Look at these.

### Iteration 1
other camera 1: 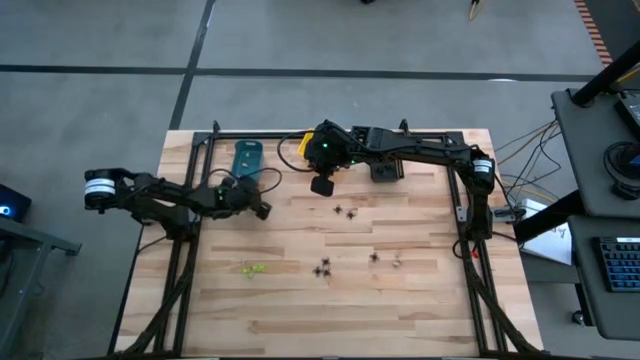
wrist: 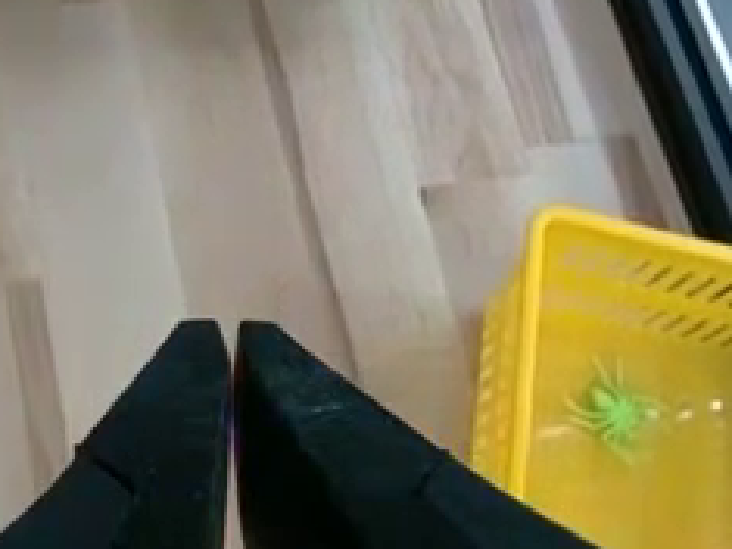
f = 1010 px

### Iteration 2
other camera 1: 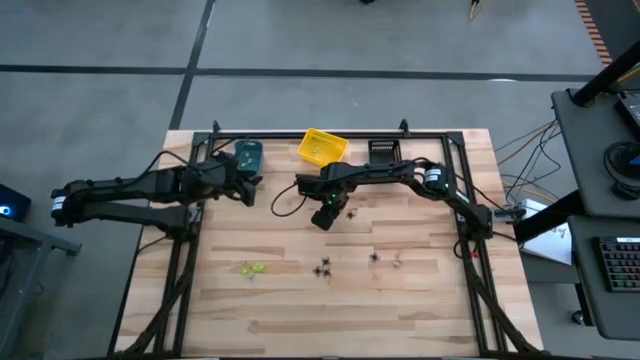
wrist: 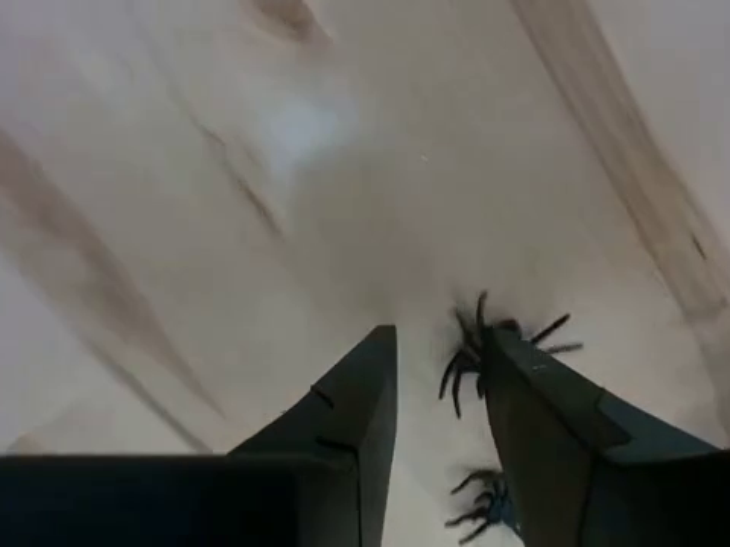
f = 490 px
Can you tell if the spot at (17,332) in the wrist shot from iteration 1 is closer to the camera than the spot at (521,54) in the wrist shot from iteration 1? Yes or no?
Yes
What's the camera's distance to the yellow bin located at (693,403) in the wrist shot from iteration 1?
0.362 m
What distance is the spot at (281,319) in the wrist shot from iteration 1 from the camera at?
0.329 m
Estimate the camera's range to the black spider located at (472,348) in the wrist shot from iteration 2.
0.116 m
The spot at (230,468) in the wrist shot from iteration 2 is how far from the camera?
0.035 m
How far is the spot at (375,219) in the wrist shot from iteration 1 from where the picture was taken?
0.349 m
